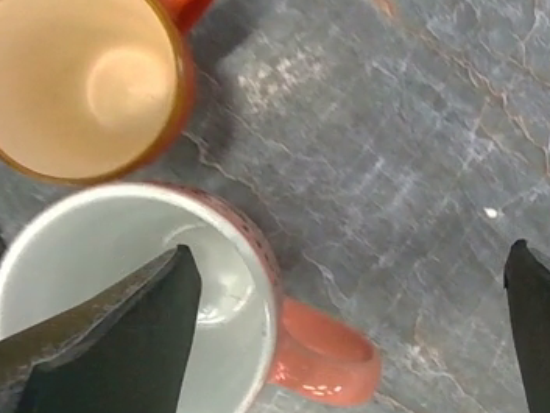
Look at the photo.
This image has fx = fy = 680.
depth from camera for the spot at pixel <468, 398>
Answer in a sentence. It's roughly 10 inches from the lens.
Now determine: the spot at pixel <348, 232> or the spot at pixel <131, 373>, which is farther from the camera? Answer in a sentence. The spot at pixel <348, 232> is deeper.
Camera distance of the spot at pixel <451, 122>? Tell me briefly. 10 inches.
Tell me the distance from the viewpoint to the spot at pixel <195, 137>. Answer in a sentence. Its depth is about 10 inches.
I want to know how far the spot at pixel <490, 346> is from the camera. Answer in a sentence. The camera is 10 inches from the spot at pixel <490, 346>.
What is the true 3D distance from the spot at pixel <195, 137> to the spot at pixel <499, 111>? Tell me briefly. Roughly 4 inches in a straight line.
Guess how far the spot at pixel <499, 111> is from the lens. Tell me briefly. Around 9 inches.
